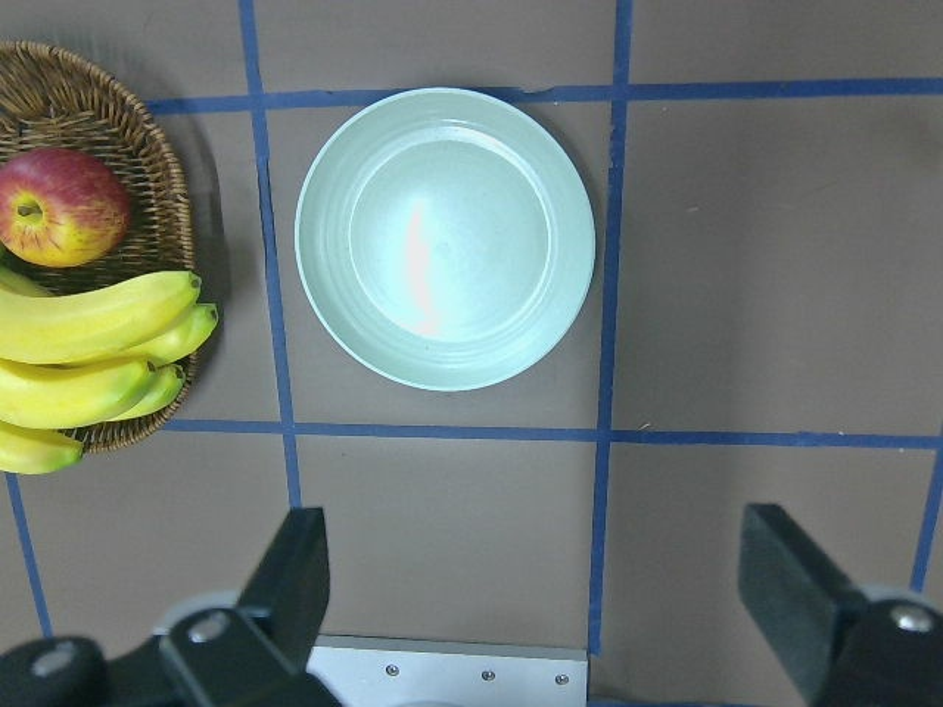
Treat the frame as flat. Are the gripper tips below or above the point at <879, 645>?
Above

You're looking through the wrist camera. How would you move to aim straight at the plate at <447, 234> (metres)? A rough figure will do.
Left: 0.04 meters, then up: 0.05 meters

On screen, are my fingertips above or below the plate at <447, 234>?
Below

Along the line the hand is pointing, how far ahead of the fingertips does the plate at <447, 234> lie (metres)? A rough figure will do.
Approx. 0.33 meters

